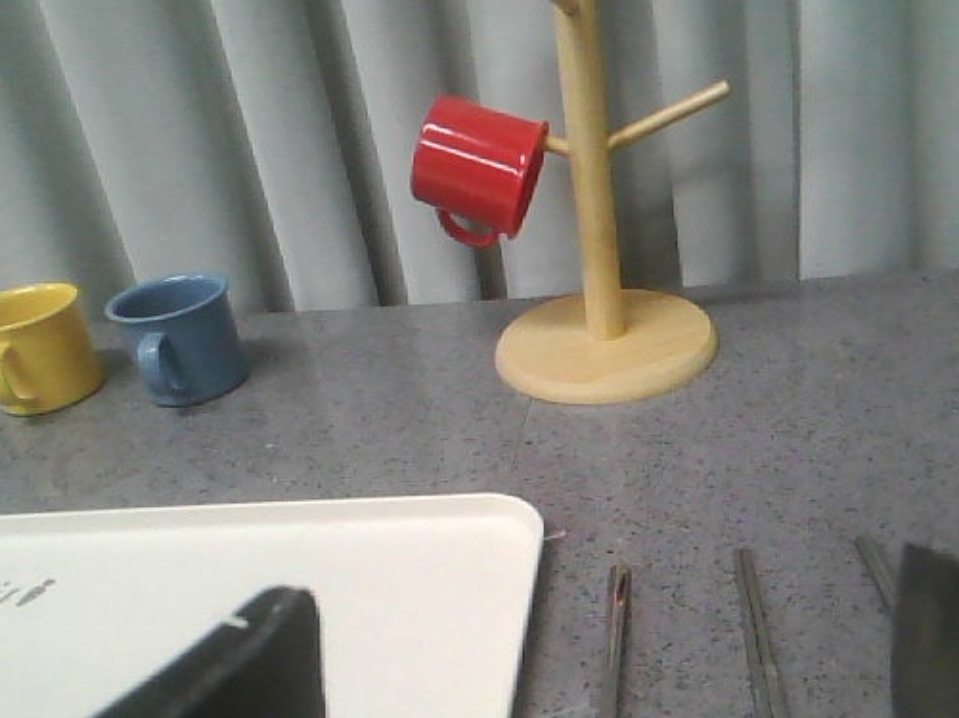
Query: Is the slim silver utensil handle at column 621, row 575 less than 60 centimeters away from the gripper tips or not? Yes or no?
Result: yes
Query: What's the lateral misalignment of the white plate at column 100, row 594 relative to the jaws?
Result: It's 24.2 centimeters to the left.
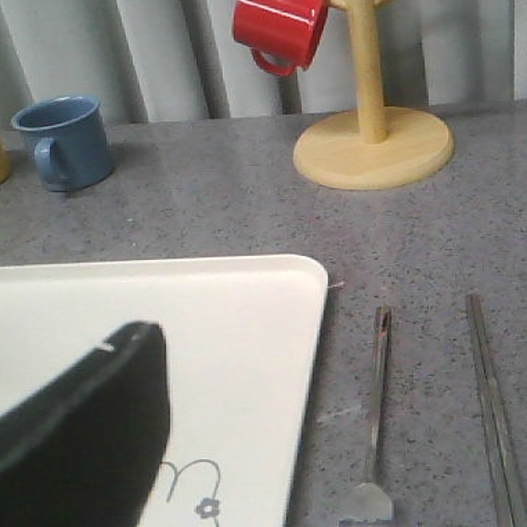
Query: Is the white plate at column 7, row 327 less than 20 centimeters away from the gripper tips or not? Yes or no?
Result: no
Query: What's the lateral misalignment of the slim silver utensil handle at column 383, row 316 relative to the jaws?
Result: It's 0.7 centimeters to the right.
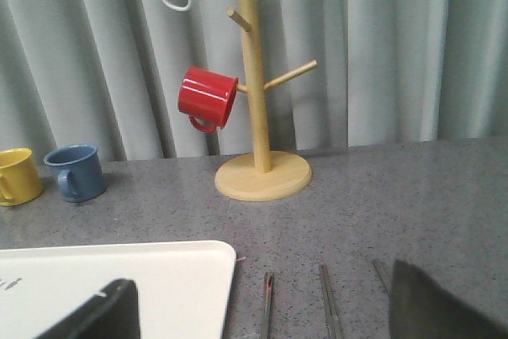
Query: Is the slim silver utensil handle at column 270, row 277 less than 17 centimeters away from the gripper tips or not? Yes or no?
Result: no
Query: What's the lateral misalignment of the tray at column 182, row 278 relative to the jaws?
Result: It's 8.8 centimeters to the left.
